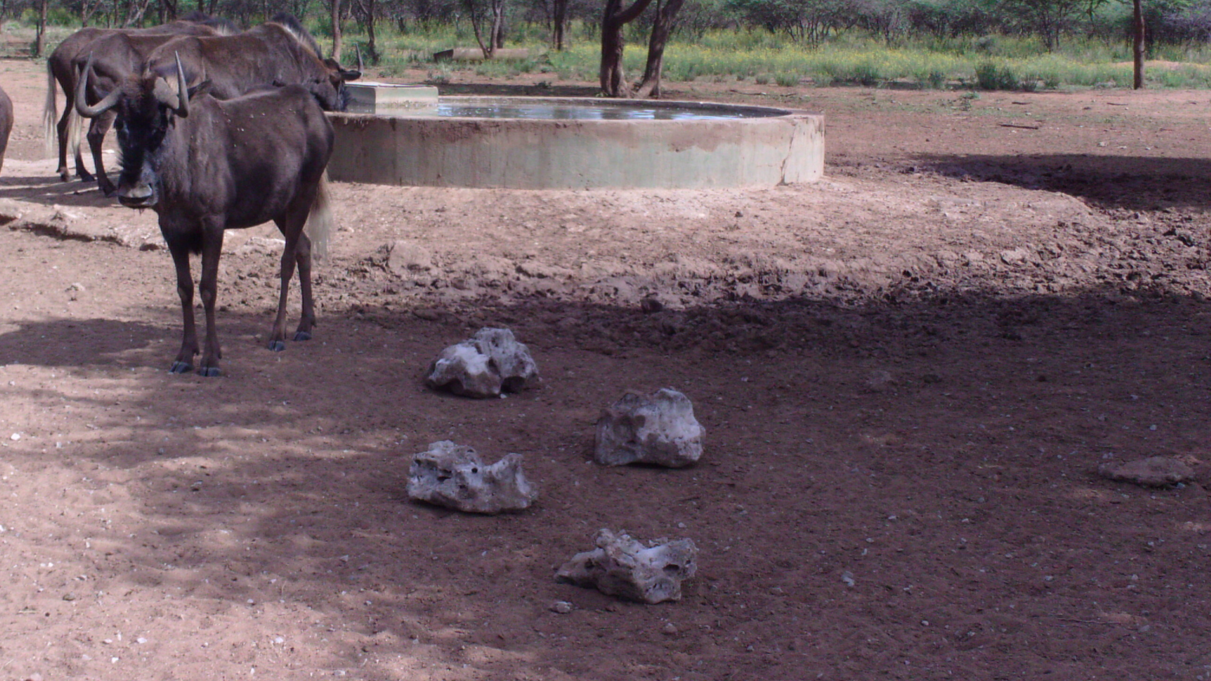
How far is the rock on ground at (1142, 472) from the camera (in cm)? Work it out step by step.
Endpoints: (1099, 470), (1195, 474)
Actual size ≈ 37.9 cm
Size in pixels = √((1195 − 1099)² + (474 − 470)²) = 96 px
Focal length ≈ 1240 px
Depth = focal length × actual size / size in pixels = 1240 × 37.9 / 96 = 489.5 cm
